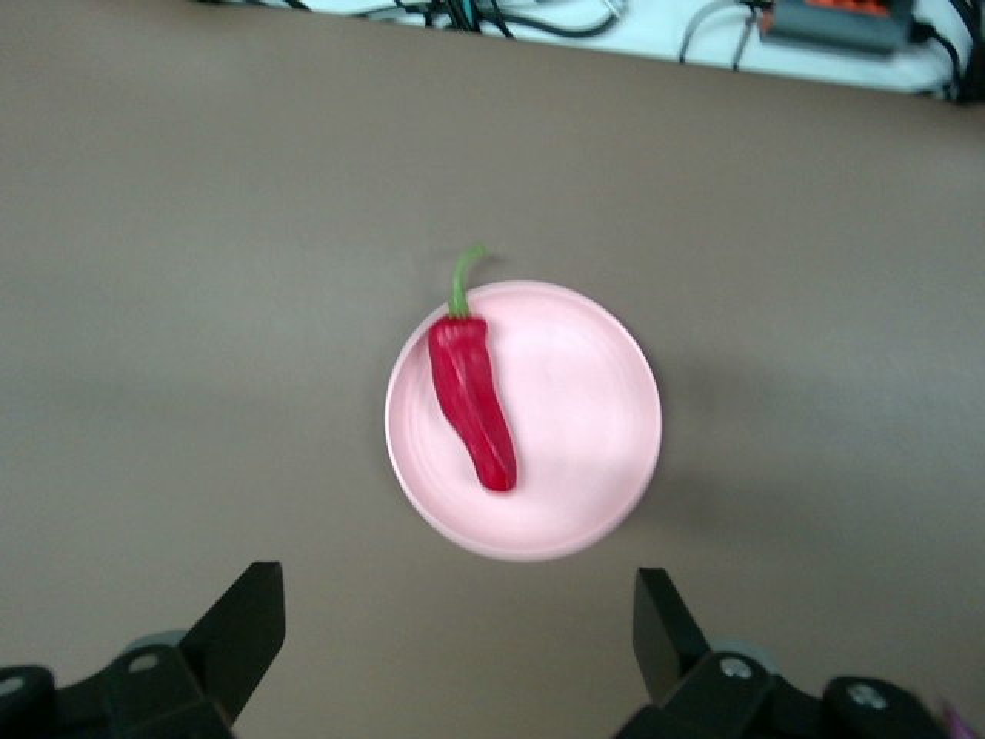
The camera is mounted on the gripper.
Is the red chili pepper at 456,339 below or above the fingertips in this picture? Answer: In the picture, the red chili pepper at 456,339 is above the fingertips.
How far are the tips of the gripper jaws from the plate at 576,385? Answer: I'd put it at 0.294 metres.
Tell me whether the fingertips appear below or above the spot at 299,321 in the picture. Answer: In the picture, the fingertips are below the spot at 299,321.
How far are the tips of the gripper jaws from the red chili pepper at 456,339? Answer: I'd put it at 0.262 metres.
